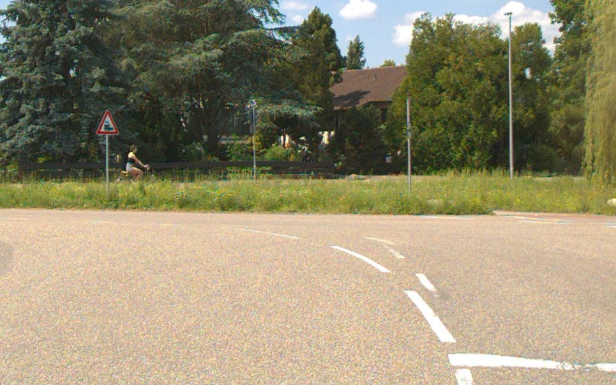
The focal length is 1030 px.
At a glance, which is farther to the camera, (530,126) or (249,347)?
(530,126)

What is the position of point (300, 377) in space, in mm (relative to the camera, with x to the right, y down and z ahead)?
(-51, 1142, 6776)

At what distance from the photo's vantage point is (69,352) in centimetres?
736

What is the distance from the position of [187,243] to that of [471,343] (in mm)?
7773

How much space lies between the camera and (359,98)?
223ft

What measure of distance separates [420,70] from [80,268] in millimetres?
49512

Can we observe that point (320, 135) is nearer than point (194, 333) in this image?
No

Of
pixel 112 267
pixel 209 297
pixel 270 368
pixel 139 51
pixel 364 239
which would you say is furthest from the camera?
pixel 139 51

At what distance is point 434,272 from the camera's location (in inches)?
474

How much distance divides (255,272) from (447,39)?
49381 mm

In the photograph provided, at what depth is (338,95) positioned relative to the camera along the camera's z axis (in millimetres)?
70857

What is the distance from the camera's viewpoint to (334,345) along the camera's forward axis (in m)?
7.77

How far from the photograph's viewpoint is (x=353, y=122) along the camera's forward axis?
211ft

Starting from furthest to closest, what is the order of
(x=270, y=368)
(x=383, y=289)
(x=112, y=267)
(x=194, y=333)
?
(x=112, y=267) → (x=383, y=289) → (x=194, y=333) → (x=270, y=368)

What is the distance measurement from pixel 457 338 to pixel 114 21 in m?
45.6

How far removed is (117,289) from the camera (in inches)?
414

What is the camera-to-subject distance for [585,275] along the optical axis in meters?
12.1

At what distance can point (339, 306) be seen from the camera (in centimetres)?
957

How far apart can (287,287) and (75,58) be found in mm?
39552

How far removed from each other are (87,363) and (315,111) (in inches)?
2013

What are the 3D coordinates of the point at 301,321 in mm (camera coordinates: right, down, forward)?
(-58, 1034, 8762)

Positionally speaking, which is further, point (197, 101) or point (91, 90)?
point (197, 101)

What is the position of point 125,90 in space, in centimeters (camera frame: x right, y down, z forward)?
(-901, -475, 5016)
